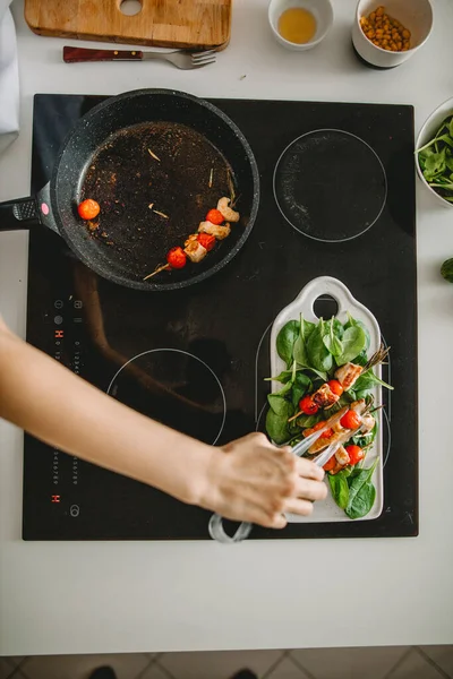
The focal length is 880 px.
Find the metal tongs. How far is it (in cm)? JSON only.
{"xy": [299, 453], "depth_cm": 104.0}
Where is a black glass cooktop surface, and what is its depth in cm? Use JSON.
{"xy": [230, 318], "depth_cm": 118.7}
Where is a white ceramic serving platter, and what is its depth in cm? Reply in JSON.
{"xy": [375, 342], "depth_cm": 116.5}
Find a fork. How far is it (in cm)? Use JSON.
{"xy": [140, 57], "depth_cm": 117.8}
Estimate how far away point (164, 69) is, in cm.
119.2
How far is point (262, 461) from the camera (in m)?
0.94
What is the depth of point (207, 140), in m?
1.18
